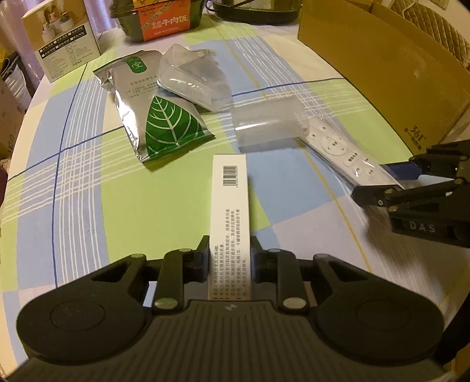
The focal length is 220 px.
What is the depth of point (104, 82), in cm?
22.2
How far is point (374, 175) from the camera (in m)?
0.18
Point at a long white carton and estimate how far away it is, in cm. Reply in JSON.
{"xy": [230, 217], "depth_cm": 14.2}
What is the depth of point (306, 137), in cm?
21.8
